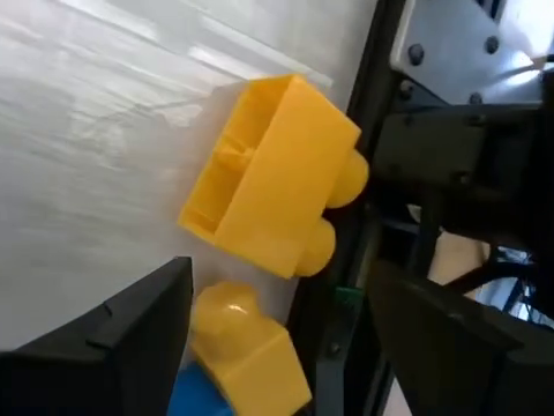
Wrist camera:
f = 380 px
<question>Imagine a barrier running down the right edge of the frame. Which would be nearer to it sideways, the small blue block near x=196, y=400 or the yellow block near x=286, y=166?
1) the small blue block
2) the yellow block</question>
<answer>2</answer>
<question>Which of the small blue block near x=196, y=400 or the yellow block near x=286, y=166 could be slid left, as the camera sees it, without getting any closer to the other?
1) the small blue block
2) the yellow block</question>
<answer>1</answer>
